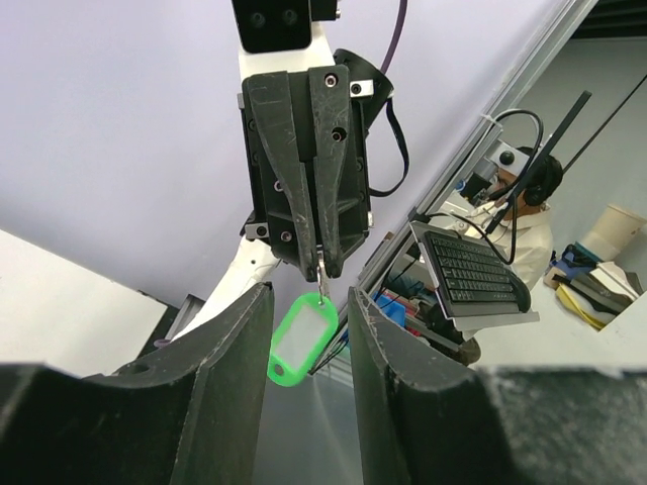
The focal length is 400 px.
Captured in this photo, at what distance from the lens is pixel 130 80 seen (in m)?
0.642

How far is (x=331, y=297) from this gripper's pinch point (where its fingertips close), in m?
0.675

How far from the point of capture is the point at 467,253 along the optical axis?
2.433 feet

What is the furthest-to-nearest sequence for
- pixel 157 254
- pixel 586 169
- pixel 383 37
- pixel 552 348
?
pixel 586 169 > pixel 552 348 > pixel 157 254 > pixel 383 37

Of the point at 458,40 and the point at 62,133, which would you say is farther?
the point at 62,133

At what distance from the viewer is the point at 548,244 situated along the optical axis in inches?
56.99

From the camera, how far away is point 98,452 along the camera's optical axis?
4.3cm

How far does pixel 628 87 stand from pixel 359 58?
12.967 feet

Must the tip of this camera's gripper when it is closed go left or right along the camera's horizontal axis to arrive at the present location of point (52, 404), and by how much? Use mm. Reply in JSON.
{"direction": "left", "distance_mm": 19}

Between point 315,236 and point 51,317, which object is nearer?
point 315,236

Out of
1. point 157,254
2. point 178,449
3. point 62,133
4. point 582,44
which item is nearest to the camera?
point 178,449

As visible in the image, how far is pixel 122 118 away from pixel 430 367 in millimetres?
731

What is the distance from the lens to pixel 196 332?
0.096 m

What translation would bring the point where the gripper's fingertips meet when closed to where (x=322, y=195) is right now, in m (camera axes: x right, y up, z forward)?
(0.006, 0.041, 0.035)

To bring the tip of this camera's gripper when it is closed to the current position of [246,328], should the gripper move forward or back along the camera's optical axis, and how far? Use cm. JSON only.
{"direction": "back", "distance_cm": 4.8}

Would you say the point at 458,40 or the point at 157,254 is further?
the point at 157,254

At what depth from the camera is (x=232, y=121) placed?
0.677m

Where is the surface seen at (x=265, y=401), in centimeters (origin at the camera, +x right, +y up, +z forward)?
(-10.2, -28.2, 72.3)

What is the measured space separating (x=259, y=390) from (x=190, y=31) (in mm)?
652

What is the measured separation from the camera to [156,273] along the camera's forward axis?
79.9 centimetres

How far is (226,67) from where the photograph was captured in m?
0.640

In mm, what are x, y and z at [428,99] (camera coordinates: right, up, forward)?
(174, 241, 647)

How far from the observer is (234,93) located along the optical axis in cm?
65.7

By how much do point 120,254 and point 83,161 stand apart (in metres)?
0.186

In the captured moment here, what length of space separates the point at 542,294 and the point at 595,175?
1.189m

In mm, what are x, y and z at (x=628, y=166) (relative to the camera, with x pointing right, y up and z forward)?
(2262, 596, 2894)

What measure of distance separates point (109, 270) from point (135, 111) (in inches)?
12.67
